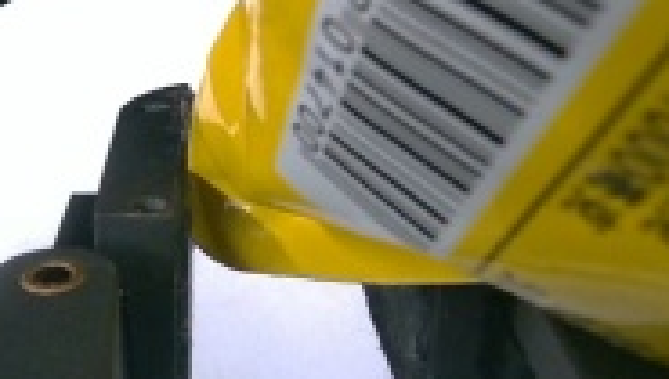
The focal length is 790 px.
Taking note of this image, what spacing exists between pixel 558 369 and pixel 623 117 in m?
0.03

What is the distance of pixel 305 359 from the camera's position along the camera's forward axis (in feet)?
0.77

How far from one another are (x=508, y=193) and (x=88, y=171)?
262mm

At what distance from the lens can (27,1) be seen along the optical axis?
0.37m

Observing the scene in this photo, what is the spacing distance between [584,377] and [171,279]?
1.50 inches

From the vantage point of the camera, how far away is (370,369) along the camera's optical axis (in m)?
0.23

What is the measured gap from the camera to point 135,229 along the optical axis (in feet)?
0.26

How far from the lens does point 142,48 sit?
330 millimetres

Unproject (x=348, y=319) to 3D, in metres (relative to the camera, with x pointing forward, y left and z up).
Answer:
(0.239, -0.003, -0.038)

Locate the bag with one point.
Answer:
(602, 45)

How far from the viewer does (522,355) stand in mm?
78

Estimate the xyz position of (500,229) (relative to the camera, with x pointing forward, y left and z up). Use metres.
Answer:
(0.058, -0.011, -0.003)

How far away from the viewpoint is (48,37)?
0.35 metres

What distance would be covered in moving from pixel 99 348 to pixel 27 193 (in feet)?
0.84

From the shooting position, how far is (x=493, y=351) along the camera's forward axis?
0.271 ft
